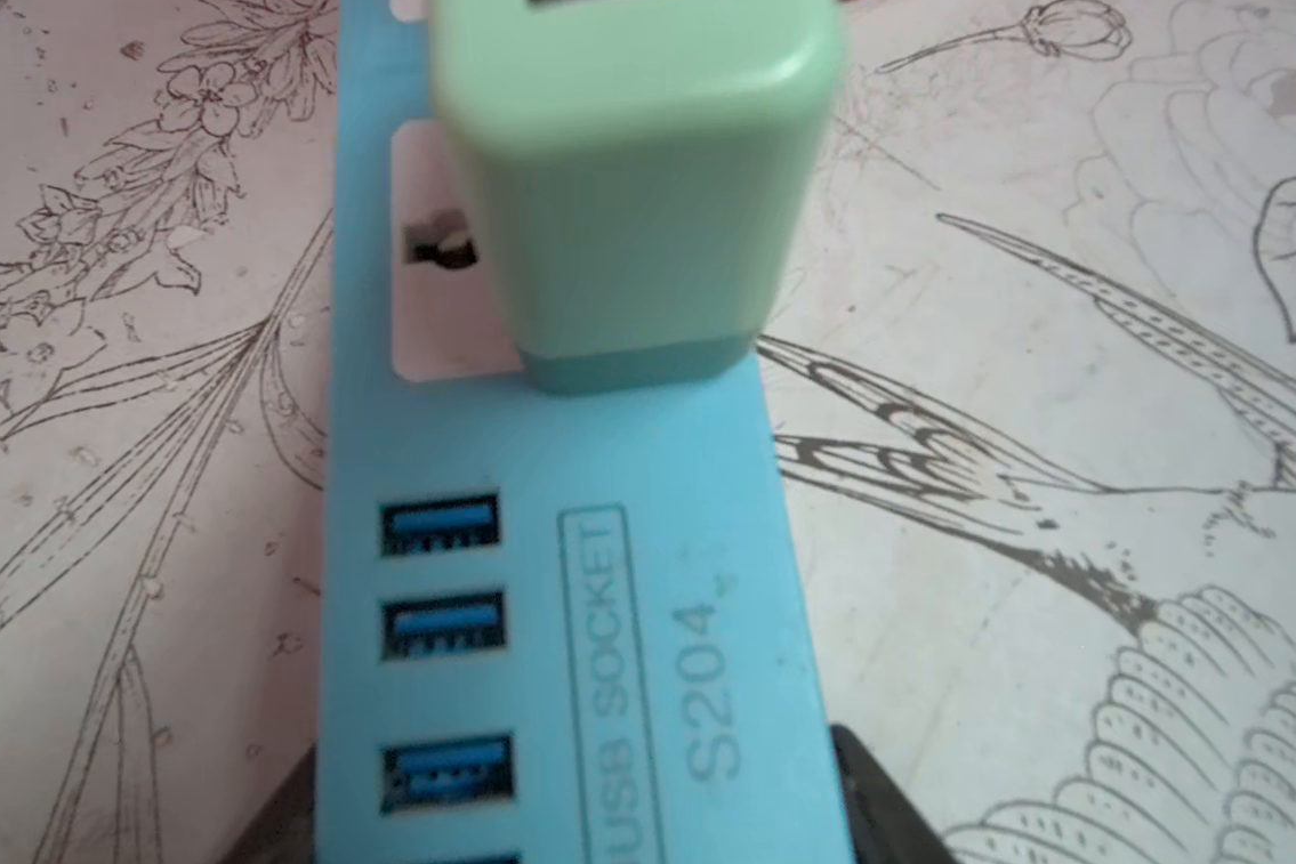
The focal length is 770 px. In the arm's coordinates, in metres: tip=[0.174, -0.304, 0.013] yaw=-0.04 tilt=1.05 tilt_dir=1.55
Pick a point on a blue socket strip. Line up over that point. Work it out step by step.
Blue socket strip: at (563, 610)
Where the gripper would land: (595, 764)
Error right in the image: about 0.000 m
Error up in the image: about 0.007 m
Image right, in the arm's axes = (cos(yaw), sin(yaw)) = (cos(-0.04), sin(-0.04)) = (0.999, -0.040)
Image up, in the arm's axes = (-sin(yaw), cos(yaw)) = (0.040, 0.999)
Move = error right * image right + error up * image up = 0.000 * (0.999, -0.040) + 0.007 * (0.040, 0.999) = (0.000, 0.007) m
New position = tip + move = (0.174, -0.304) + (0.000, 0.007) = (0.174, -0.297) m
Distance to move = sqrt(0.000^2 + 0.007^2) = 0.007 m
Lined up before the move (within 0.02 m)? 0.007 < 0.02, so yes
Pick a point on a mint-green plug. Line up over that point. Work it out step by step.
Mint-green plug: at (624, 51)
Where the gripper would land: (595, 764)
Error right in the image: about 0.006 m
Error up in the image: about 0.028 m
Image right, in the arm's axes = (cos(yaw), sin(yaw)) = (cos(-0.04), sin(-0.04)) = (0.999, -0.040)
Image up, in the arm's axes = (-sin(yaw), cos(yaw)) = (0.040, 0.999)
Move = error right * image right + error up * image up = 0.006 * (0.999, -0.040) + 0.028 * (0.040, 0.999) = (0.007, 0.028) m
New position = tip + move = (0.174, -0.304) + (0.007, 0.028) = (0.181, -0.276) m
Distance to move = sqrt(0.007^2 + 0.028^2) = 0.029 m
Lined up before the move (within 0.02 m)? 0.029 >= 0.02, so no
